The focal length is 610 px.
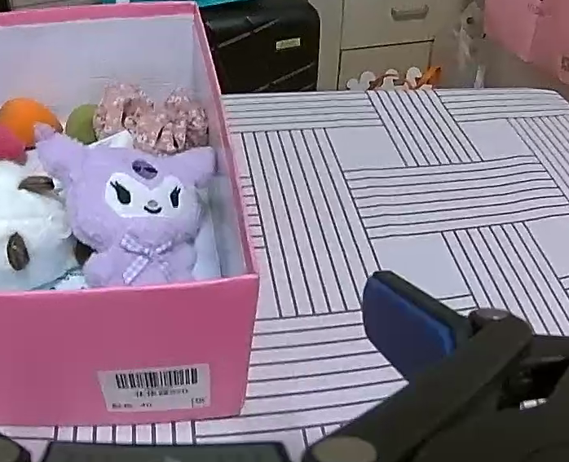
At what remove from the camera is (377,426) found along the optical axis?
0.073m

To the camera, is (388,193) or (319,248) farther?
(388,193)

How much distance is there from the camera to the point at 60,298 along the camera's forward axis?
21.9 centimetres

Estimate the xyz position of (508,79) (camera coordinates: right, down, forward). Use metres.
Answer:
(0.503, -0.310, 1.250)

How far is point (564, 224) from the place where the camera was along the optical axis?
0.439 metres

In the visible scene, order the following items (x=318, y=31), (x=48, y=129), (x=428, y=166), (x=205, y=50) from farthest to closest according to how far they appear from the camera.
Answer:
(x=318, y=31)
(x=428, y=166)
(x=205, y=50)
(x=48, y=129)

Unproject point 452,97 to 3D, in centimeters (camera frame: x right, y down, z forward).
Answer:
(16.7, -12.3, 56.8)

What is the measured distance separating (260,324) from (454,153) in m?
0.241

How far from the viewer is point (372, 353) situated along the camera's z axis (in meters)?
0.345

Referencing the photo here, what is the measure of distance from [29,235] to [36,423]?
0.101 metres

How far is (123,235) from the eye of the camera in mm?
302

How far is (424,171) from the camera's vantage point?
477 mm

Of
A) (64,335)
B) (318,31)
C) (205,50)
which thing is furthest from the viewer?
(318,31)

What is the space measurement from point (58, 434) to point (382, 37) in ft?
4.140

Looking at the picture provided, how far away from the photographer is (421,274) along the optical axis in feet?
1.296

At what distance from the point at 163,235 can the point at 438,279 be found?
186 mm

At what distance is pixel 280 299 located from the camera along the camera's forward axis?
0.371 m

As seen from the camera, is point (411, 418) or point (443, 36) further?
point (443, 36)

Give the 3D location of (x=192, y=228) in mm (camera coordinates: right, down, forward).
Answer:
(-50, -1, 331)

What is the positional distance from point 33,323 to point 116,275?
0.243 ft

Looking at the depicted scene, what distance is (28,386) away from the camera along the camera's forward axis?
257mm

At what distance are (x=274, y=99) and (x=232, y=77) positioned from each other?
20.71 inches
